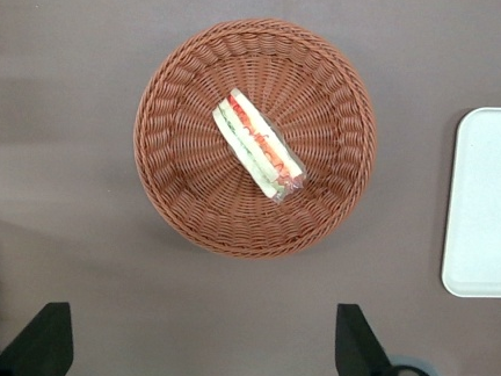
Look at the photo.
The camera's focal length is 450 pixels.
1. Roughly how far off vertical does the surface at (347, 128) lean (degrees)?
32 deg
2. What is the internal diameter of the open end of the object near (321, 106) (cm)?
27.5 cm
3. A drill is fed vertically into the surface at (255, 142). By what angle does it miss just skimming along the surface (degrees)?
49 deg
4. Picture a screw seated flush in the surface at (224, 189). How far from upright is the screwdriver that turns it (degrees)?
2 deg
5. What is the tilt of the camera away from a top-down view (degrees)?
13 deg
